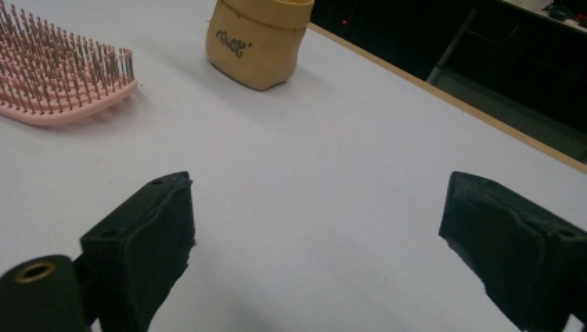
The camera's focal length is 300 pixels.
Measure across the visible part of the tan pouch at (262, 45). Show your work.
True size ≈ 8.5 cm
Edge pixels: (205, 45), (299, 45)
Size in the image = 299 − 205 = 94 px
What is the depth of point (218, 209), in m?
0.16
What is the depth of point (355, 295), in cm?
14.8
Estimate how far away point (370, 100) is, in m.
0.32
